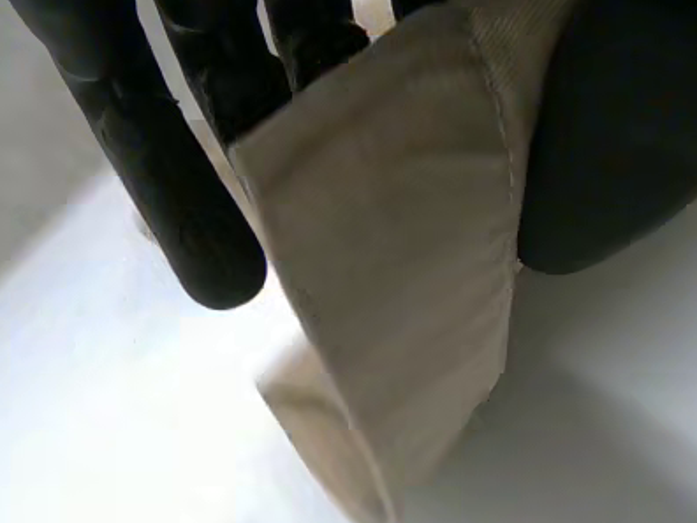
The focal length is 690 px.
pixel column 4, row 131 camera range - 0.704 meters
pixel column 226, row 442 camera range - 0.332 meters
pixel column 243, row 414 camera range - 0.338 meters
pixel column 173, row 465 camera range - 0.345 meters
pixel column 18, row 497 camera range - 0.423 meters
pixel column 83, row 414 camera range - 0.438 meters
